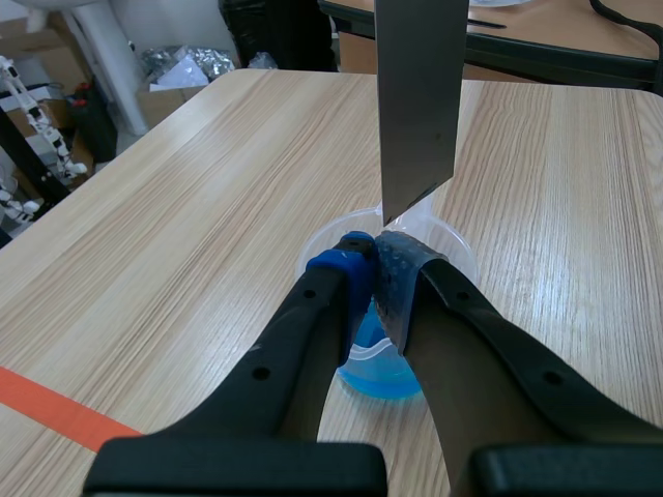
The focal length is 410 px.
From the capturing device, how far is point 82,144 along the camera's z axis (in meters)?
1.953

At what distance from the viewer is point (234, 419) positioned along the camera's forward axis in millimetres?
60

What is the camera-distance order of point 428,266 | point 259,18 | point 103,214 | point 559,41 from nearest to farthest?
point 428,266
point 103,214
point 559,41
point 259,18

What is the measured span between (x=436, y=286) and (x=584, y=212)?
0.320m

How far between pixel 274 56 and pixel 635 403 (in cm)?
229.2

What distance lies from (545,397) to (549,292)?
0.264 meters

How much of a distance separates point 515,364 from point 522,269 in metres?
0.268

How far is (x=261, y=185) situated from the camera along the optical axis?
426 millimetres

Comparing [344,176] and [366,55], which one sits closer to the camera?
[344,176]

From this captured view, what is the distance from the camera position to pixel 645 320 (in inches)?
10.66

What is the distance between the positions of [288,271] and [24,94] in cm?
185.4

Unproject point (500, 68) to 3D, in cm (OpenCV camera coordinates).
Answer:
(25.2, -28.5, 61.5)

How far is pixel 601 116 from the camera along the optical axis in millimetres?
451

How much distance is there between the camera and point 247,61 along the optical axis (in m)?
2.163

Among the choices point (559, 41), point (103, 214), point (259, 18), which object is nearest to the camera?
point (103, 214)

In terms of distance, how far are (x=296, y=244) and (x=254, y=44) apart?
211.7 centimetres

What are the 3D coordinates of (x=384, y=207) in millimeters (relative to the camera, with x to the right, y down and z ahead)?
(17, -17, 144)

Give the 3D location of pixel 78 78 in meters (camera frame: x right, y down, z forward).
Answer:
(-1.315, -0.910, 2.061)

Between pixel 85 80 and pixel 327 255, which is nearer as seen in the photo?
pixel 327 255

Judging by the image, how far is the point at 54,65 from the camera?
199.0cm

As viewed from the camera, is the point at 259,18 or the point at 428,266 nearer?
the point at 428,266

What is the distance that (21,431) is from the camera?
0.263 m

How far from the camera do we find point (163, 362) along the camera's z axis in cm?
28.8
